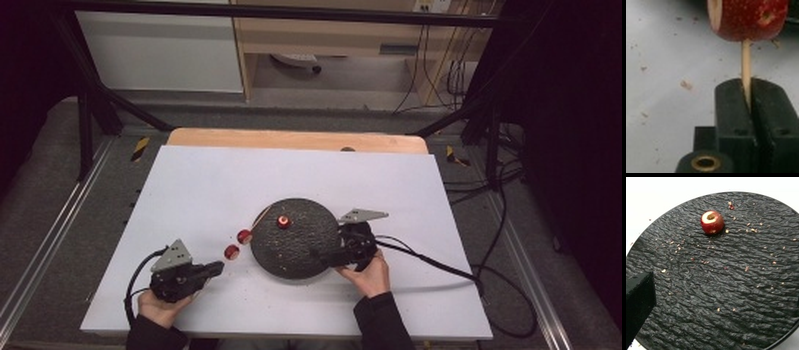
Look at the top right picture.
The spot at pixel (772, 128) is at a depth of 8 centimetres.
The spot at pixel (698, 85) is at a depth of 16 centimetres.
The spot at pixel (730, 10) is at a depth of 8 centimetres.
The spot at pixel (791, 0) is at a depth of 19 centimetres.
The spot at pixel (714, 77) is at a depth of 17 centimetres.
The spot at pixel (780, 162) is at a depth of 7 centimetres.
